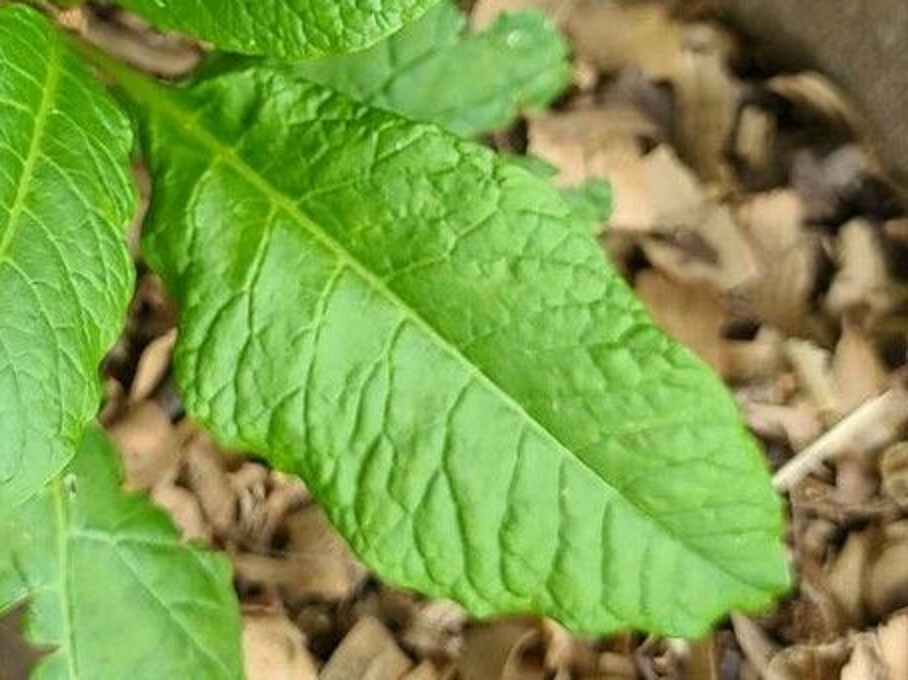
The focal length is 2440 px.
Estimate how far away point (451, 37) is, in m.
0.41
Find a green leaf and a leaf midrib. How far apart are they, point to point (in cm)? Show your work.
Green leaf: pixel (445, 365), depth ≈ 34.3 cm
Leaf midrib: pixel (365, 275), depth ≈ 35.1 cm
Gap across the image ≈ 1.6 cm
Depth gap = 35.1 - 34.3 = 0.8 cm
Total distance = sqrt(gap across the image^2 + depth gap^2) = sqrt(1.6^2 + 0.8^2) = 1.8 cm
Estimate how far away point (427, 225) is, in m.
0.35
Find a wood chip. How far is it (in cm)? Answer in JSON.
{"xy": [781, 261], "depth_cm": 43.0}
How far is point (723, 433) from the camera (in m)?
0.34
